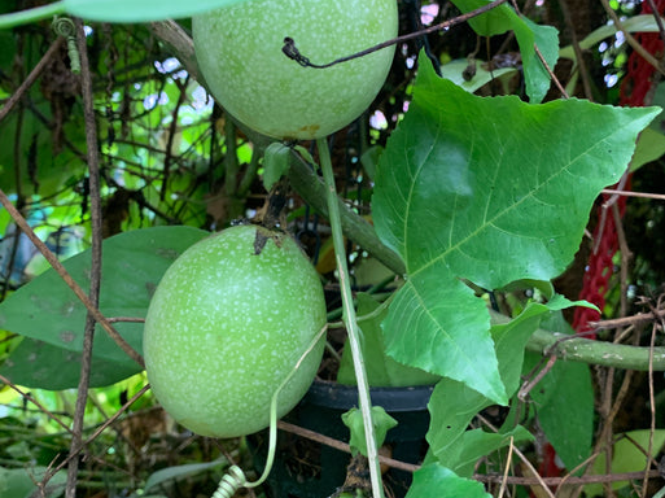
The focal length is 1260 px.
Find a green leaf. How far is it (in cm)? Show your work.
Position in the image: (486, 212)
Edges: (403, 362), (548, 103)
Size in pixels = sqrt((548 - 403)^2 + (362 - 103)^2) = 297 px
Actual size ≈ 9.5 cm
Distance = focal length * actual size / size in pixels = 1260 * 9.5 / 297 = 40.3 cm
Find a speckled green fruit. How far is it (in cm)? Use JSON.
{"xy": [306, 14], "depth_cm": 37.1}
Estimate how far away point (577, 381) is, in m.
0.53
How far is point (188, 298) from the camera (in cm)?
40.6
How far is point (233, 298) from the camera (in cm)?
40.4
